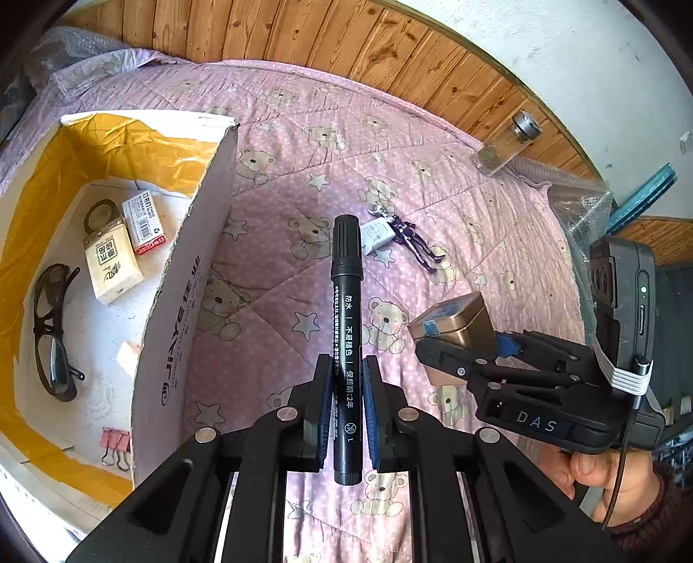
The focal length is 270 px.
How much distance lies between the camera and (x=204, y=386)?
0.204 metres

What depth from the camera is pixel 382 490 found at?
226 millimetres

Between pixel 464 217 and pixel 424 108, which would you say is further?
pixel 424 108

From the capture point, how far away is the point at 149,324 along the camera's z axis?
0.333 ft

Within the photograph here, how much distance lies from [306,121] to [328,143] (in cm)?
6.2

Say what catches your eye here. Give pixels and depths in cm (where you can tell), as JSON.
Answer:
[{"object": "open cardboard box", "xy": [190, 276], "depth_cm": 16.1}, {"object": "black marker", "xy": [346, 303], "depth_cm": 12.3}, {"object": "tissue pack", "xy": [111, 264]}]

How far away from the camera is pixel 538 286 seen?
44.9 cm

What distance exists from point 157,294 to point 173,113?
0.159 meters

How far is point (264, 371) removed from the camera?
229 mm

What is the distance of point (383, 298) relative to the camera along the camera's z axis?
300 millimetres

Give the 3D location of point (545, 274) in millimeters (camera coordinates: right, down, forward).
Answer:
(455, -44, 486)

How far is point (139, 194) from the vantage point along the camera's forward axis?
213mm

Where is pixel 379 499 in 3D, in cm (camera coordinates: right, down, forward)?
(3.5, 22.0, 22.1)

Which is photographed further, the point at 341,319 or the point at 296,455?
the point at 341,319

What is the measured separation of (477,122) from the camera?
487mm

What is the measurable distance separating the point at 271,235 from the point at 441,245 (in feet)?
0.776

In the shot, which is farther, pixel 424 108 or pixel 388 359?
pixel 424 108

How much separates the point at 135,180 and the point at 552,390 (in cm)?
40.7
